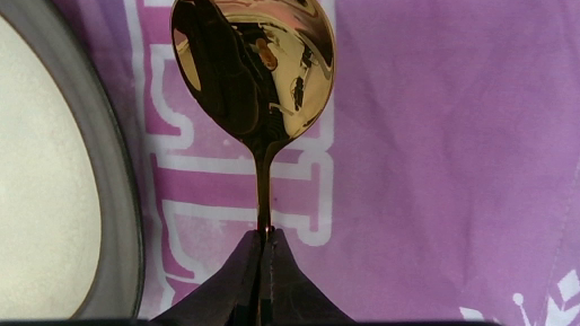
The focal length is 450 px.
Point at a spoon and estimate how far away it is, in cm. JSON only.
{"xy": [269, 72], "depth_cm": 11.6}
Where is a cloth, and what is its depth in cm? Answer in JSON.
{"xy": [462, 185], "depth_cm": 14.8}
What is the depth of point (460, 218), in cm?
15.1
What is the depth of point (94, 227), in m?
0.187
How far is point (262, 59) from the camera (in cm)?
11.3
